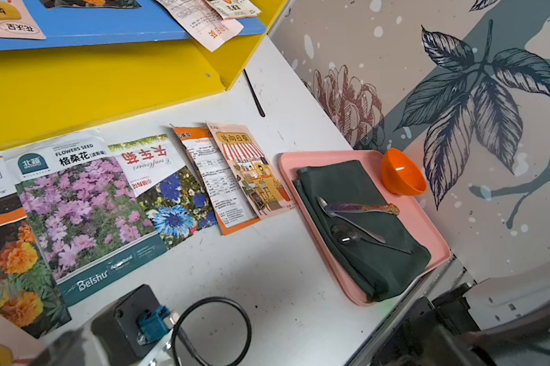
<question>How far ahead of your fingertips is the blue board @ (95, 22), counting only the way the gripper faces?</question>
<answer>12.2 inches.</answer>
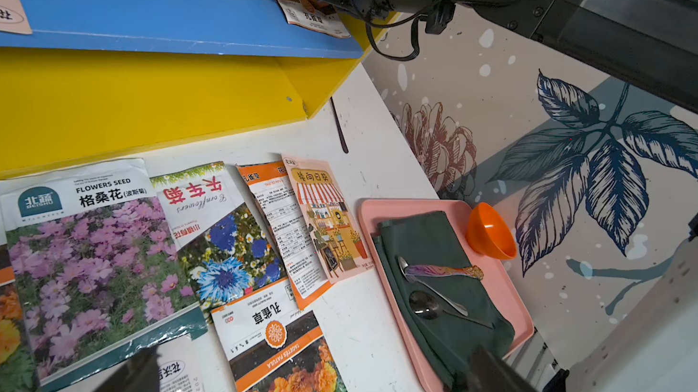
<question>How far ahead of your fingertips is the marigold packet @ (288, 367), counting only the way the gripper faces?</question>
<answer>5.5 inches.</answer>
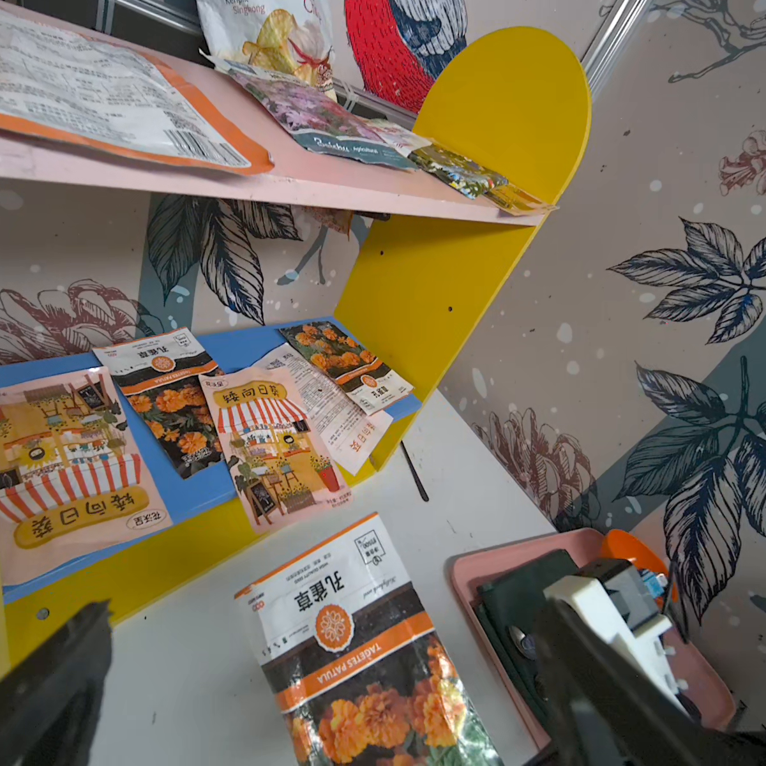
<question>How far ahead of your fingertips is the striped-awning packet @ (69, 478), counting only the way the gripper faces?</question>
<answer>7.8 inches.</answer>
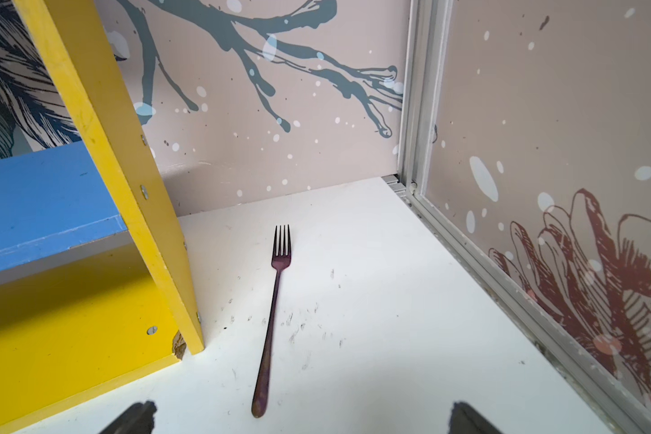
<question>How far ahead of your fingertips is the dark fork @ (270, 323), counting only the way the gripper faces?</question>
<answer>6.7 inches.</answer>
